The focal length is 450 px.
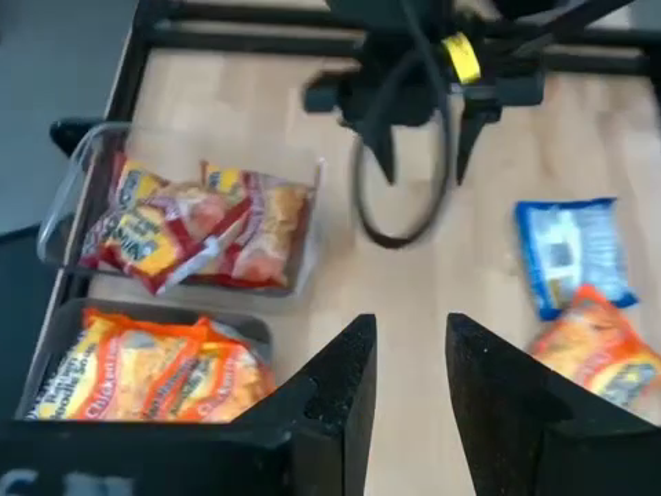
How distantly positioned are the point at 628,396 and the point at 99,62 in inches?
76.25

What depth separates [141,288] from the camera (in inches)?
19.59

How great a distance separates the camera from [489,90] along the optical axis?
296 mm

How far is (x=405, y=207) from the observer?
21.21 inches

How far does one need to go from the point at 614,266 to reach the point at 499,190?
159 millimetres

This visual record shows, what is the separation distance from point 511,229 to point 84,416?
1.544 ft

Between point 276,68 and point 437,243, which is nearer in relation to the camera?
point 437,243

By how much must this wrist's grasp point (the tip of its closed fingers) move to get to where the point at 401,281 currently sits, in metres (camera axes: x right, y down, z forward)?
(0.062, 0.018, 0.393)

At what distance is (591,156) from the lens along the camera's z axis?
1.852 feet

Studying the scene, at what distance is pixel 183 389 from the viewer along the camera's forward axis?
1.304ft

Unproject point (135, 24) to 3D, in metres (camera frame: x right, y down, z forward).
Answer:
(-0.263, -0.304, 0.627)

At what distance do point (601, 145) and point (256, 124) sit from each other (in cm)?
46.1

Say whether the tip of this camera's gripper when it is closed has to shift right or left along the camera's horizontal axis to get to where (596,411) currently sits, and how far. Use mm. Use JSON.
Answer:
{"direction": "right", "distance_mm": 18}

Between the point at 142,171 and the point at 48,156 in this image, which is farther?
the point at 48,156

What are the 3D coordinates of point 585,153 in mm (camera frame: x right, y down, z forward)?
(341, -126, 567)

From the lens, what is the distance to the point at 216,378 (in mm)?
401

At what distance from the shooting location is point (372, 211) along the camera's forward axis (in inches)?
21.13

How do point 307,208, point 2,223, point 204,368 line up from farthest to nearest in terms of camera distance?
point 2,223
point 307,208
point 204,368

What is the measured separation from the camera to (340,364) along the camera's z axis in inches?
3.02

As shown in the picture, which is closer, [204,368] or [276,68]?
[204,368]

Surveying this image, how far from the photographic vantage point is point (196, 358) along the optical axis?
0.402 metres

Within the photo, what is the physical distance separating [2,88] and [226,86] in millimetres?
1516

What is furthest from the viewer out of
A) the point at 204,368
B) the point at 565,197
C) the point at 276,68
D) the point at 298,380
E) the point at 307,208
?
the point at 276,68

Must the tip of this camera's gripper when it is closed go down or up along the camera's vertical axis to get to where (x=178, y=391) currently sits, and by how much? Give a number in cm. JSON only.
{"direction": "down", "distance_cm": 10.4}

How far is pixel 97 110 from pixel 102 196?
136.6cm

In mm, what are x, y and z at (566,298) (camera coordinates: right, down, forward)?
(260, 55, 467)

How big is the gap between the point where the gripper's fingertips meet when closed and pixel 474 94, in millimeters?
244
